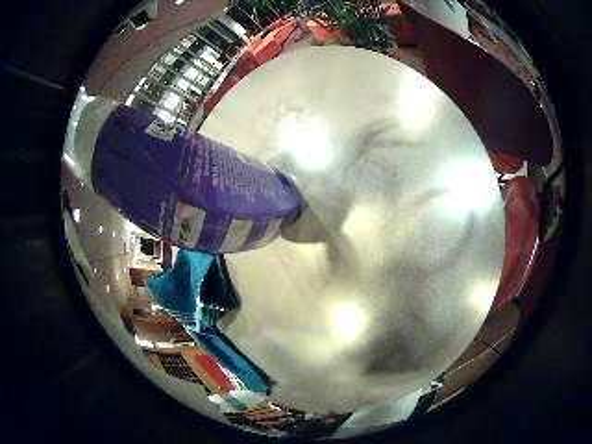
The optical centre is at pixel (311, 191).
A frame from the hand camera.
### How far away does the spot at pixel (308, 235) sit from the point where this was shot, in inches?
Maybe 4.4 inches.

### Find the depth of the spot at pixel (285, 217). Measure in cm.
Around 9.2 centimeters.

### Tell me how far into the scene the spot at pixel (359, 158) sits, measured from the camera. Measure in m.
Roughly 0.108 meters.

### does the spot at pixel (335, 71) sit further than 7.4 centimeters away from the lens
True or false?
true

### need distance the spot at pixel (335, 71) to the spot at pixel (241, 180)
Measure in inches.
It's about 7.1 inches.

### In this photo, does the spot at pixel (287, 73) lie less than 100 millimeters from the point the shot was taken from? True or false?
false

